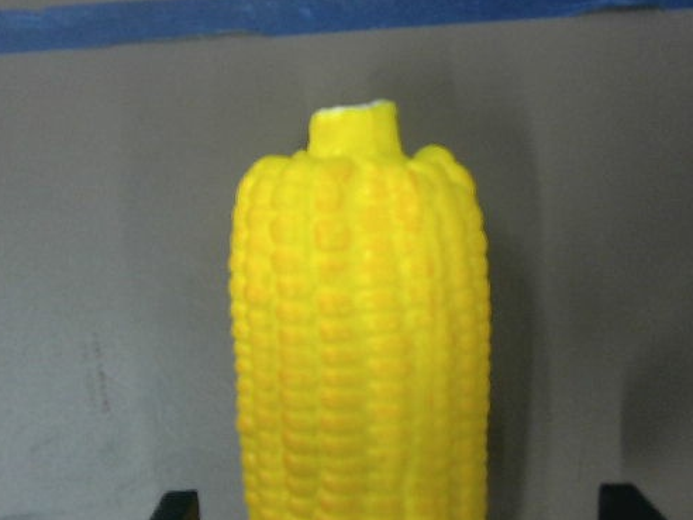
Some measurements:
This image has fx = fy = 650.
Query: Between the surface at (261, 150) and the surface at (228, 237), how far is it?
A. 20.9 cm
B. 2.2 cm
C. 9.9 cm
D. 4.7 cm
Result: B. 2.2 cm
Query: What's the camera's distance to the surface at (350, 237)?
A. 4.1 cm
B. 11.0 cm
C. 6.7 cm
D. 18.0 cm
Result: B. 11.0 cm
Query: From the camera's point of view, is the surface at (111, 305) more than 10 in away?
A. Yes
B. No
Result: B. No
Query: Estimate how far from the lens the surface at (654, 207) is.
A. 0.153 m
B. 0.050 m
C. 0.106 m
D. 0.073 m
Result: A. 0.153 m
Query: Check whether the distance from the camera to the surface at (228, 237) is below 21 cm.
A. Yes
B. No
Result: A. Yes
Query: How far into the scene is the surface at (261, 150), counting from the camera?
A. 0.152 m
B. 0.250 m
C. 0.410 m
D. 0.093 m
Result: A. 0.152 m
